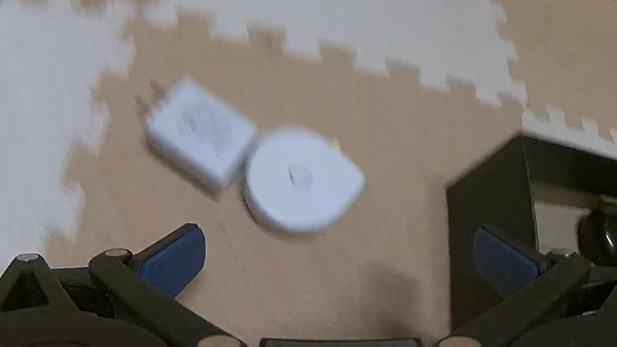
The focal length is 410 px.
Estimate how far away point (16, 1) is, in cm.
19.8
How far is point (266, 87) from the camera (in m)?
0.233
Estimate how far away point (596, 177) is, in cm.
22.5
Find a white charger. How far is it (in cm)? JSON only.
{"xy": [193, 129], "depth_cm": 18.2}
